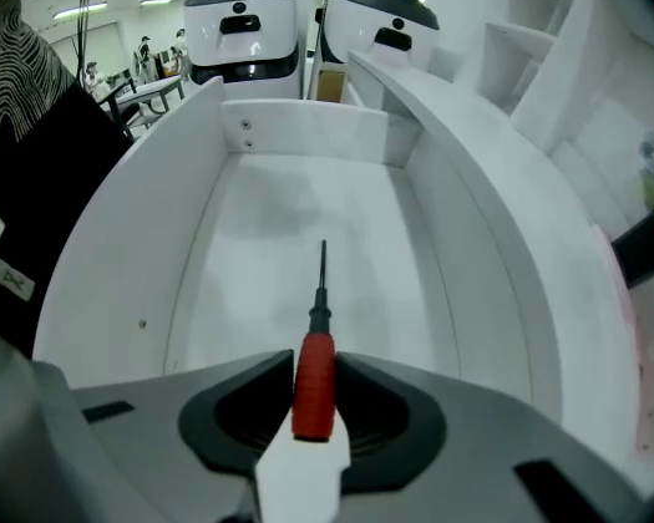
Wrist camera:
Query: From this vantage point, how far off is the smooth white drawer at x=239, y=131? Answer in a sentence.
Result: It's 222 mm away.
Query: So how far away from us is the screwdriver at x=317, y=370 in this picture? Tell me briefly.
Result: Depth: 104 mm.
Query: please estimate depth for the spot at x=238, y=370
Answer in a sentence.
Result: It's 76 mm away.
